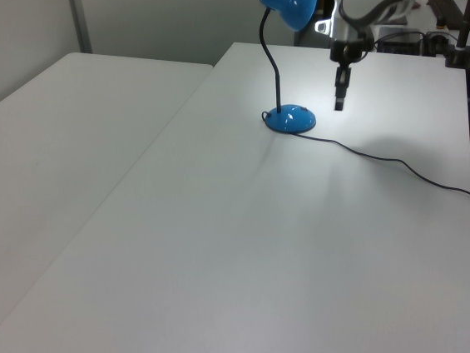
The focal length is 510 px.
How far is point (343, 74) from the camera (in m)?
1.208
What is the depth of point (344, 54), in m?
1.190
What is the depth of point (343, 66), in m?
1.202
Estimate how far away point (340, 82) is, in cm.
120.0
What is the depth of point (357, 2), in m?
1.019
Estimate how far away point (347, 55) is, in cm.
119.0
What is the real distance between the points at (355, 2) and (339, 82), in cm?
21.9
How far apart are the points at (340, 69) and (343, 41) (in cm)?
6.5
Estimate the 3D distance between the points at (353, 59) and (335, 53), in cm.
4.3
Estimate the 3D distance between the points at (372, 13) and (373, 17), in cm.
0.8
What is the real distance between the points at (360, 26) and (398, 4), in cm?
8.8
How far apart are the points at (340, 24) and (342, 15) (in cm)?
2.0
